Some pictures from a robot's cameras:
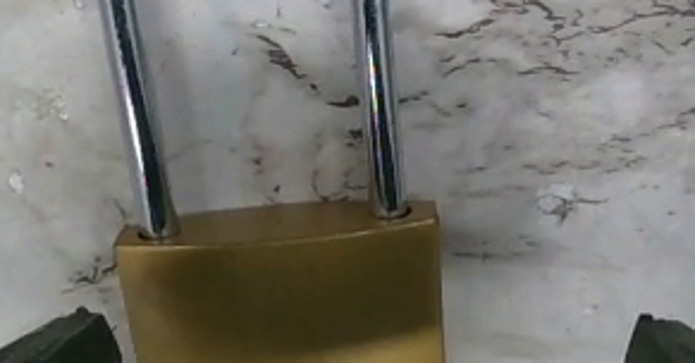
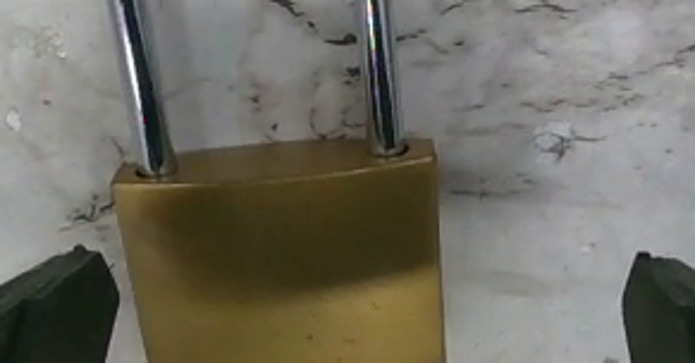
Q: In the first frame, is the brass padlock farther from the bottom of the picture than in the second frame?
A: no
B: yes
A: A: no
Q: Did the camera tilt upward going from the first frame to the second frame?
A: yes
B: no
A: B: no
